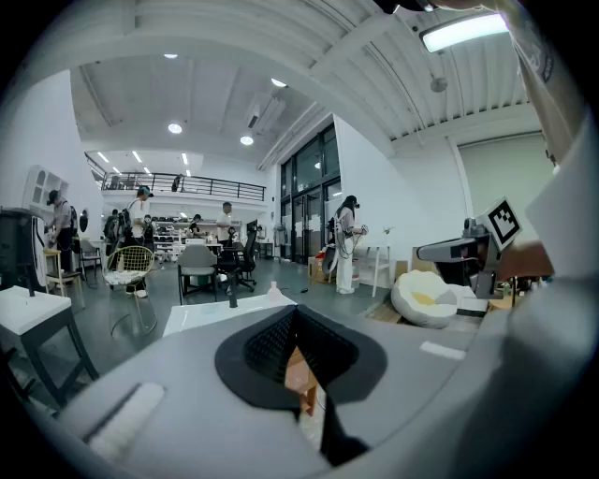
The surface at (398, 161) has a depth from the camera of 209.6 cm.
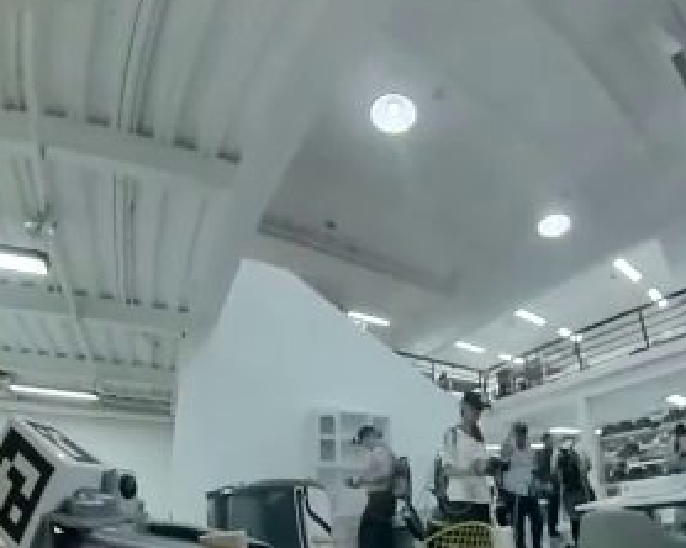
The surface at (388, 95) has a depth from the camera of 491.7 cm.
